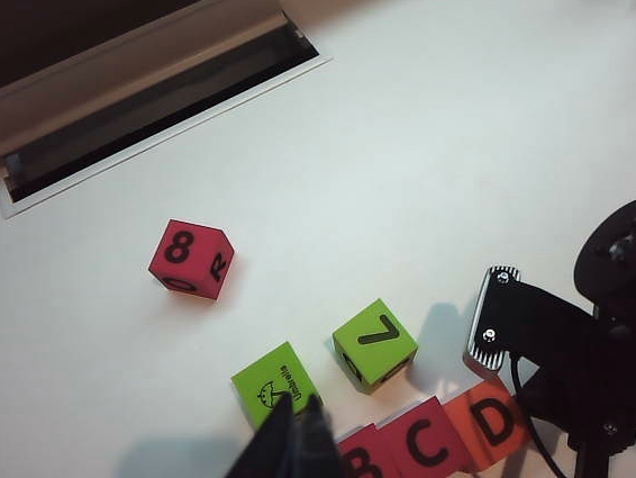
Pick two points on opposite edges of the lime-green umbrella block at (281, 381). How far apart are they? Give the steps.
Physical span ≈ 5.4 cm
Opposite edges: (241, 405), (305, 369)
Span in the image = √((305 − 241)² + (405 − 369)²) = 73 px
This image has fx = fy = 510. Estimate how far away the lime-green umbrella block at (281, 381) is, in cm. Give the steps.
Distance = focal length × physical span / span in the image = 510 × 5.4 / 73 = 37.7 cm
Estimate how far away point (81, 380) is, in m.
0.451
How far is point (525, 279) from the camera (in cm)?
48.0
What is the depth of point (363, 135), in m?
0.564
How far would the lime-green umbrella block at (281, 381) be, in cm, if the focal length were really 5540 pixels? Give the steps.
Distance = focal length × physical span / span in the image = 5540 × 5.4 / 73 = 409.8 cm
